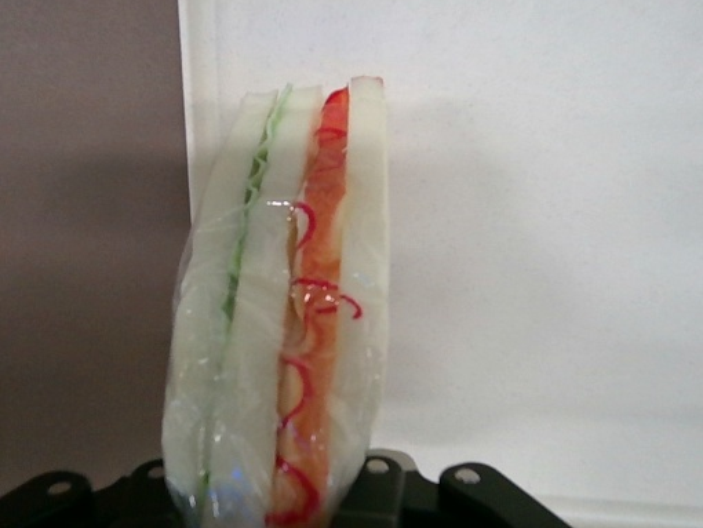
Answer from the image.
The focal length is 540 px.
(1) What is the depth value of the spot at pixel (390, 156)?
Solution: 21.9 centimeters, roughly.
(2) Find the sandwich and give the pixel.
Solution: (280, 321)
